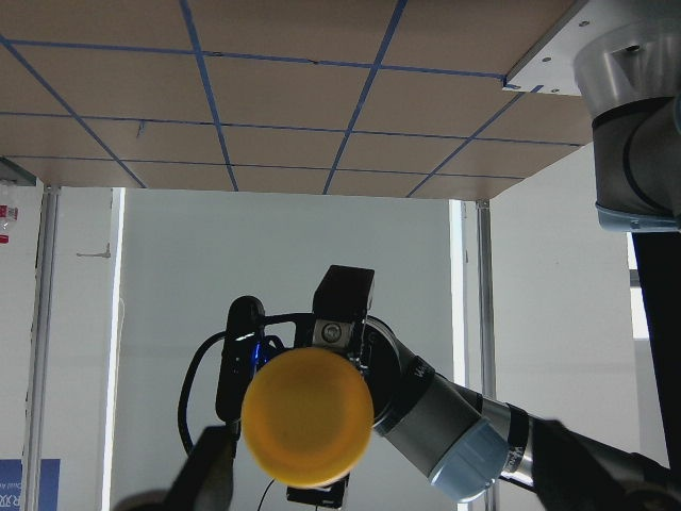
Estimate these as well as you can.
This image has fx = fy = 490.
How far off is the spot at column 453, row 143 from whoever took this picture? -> 98.9 cm
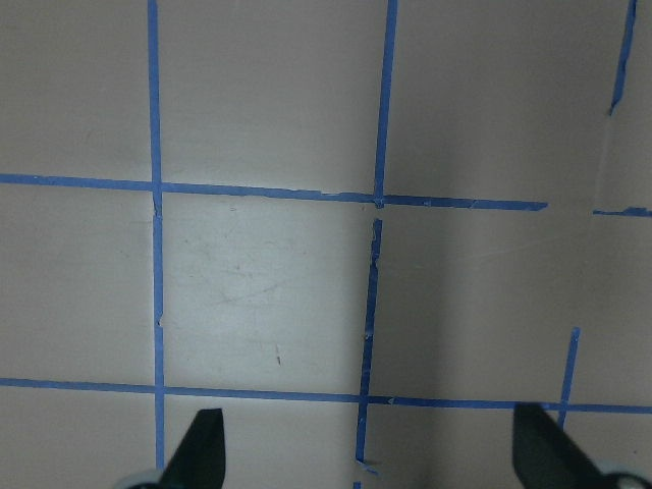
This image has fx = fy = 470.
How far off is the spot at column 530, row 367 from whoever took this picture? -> 55.7 cm
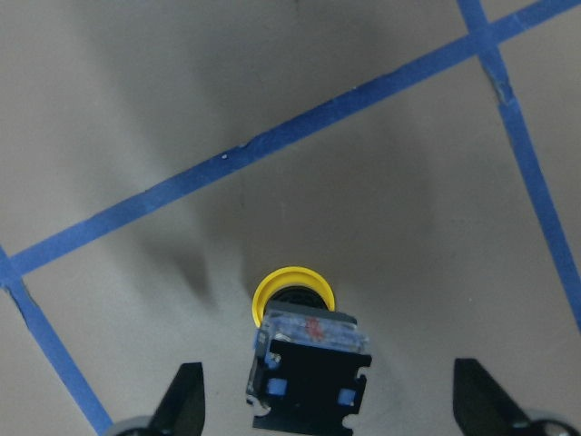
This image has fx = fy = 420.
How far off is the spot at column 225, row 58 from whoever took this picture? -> 18.3 cm
